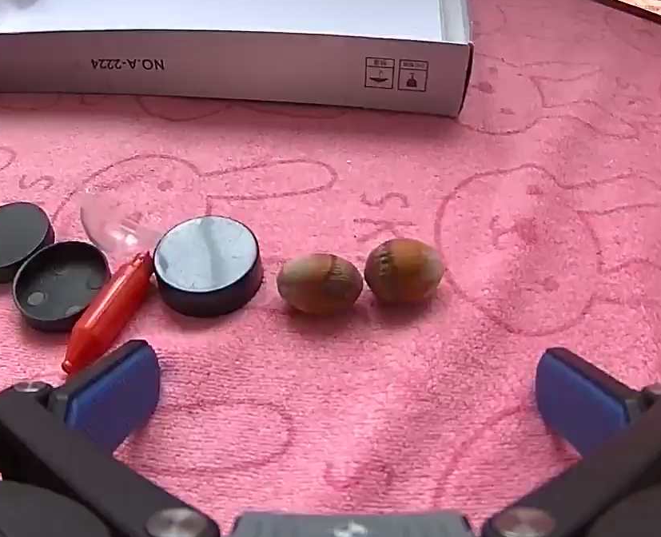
The picture puts the spot at 425,58 at a depth of 23.4 cm.
Between the spot at 425,58 and the spot at 397,72, the distance is 1.3 cm.
From the lens, the spot at 102,162 is about 22.9 cm away.
Comparing the spot at 501,61 with the spot at 257,328, the nearer to the camera is the spot at 257,328.
Between the spot at 512,114 and the spot at 384,284, the object deeper in the scene is the spot at 512,114.
The depth of the spot at 397,72 is 24.0 cm.
The spot at 102,162 and the spot at 501,61 sit about 20.9 cm from each other.
